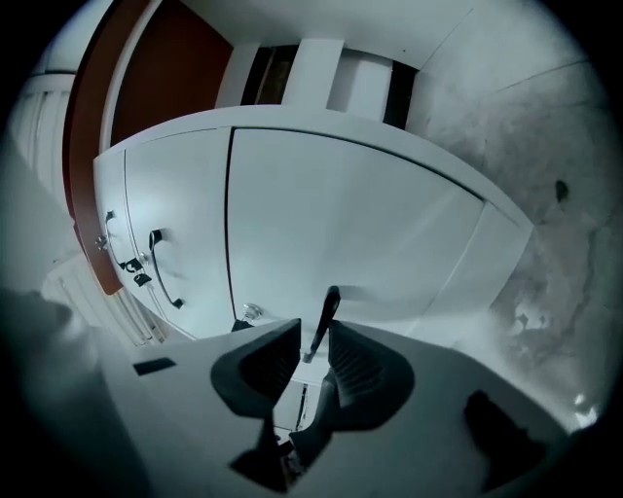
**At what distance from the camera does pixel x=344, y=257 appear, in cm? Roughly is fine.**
10 centimeters

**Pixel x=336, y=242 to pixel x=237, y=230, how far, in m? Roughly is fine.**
0.07 meters

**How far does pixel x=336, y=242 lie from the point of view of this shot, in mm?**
93 millimeters

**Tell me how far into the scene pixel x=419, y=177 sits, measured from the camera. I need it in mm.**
70 millimeters

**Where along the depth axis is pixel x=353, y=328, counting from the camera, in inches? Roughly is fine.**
4 inches

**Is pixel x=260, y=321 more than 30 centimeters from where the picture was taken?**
Nope

